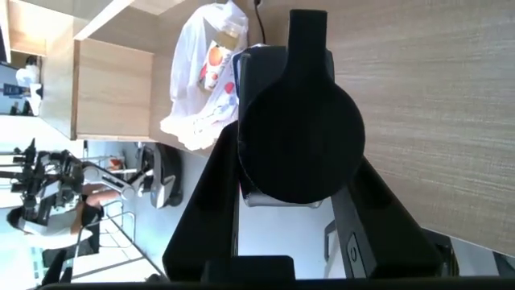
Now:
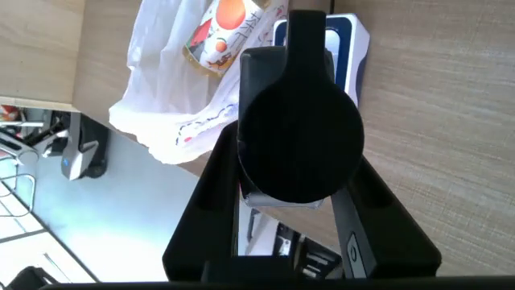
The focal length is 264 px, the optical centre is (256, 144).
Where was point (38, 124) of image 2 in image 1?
[133, 170]
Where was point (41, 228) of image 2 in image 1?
[140, 256]
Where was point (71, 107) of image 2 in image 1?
[148, 138]
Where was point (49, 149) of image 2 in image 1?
[142, 186]
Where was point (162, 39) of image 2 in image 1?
[187, 80]
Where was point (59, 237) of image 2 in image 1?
[154, 262]
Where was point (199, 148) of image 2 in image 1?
[209, 136]
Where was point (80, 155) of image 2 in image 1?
[162, 187]
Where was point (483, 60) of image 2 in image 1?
[333, 49]
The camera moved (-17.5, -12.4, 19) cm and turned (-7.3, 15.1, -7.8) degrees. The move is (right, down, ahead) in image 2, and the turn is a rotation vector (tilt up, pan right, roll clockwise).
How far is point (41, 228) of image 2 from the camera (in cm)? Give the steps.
Match in image 1: (140, 256)
Lens distortion: small
Corrected for the turn = (140, 256) rotated by (7.3, -15.1, 7.8) degrees = (37, 210)
Shift in y = 210 − 228 = -18 px
Pixels from centre = 210 − 144 = 66 px
Depth = (focal length × move down − pixels from centre × move ahead) / shift = (264 × (-12.4) − 66 × 19) / (-18) = (-3273.6 − 1254) / (-18) = -4527.6 / (-18) = 251.5 cm
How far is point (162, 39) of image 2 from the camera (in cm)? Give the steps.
Match in image 1: (187, 80)
Lens distortion: small
Corrected for the turn = (187, 80) rotated by (7.3, -15.1, 7.8) degrees = (114, 18)
Shift in x = 114 − 162 = -48 px
Pixels from centre = 114 − 256 = -142 px
Depth = (focal length × move right − pixels from centre × move ahead) / shift = (264 × (-17.5) − (-142) × 19) / (-48) = (-4620 − (-2698)) / (-48) = -1922 / (-48) = 40.0 cm
